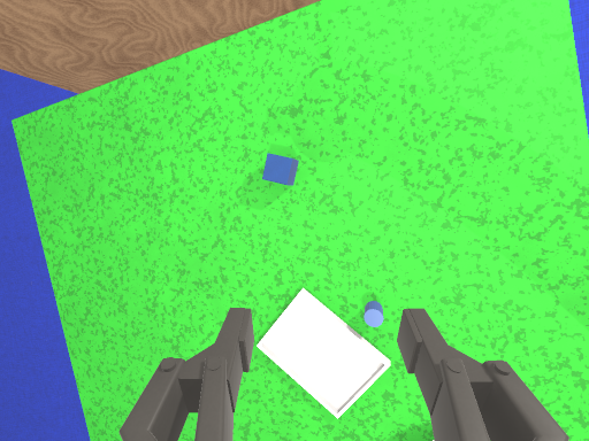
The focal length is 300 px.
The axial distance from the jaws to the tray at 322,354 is 17.2 centimeters.
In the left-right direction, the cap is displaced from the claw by 7.3 centimeters right.
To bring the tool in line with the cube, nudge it left.
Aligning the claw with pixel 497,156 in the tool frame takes 19.7 centimeters right and 1.1 centimeters up.
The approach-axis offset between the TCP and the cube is 24.3 centimeters.
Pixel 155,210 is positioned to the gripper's left.
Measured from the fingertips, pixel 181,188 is 35.1 centimeters away.
